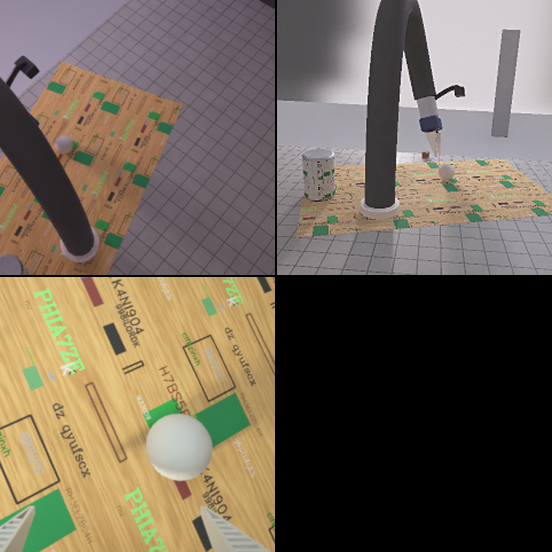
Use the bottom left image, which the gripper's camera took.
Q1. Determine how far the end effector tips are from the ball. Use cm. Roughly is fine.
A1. 5 cm

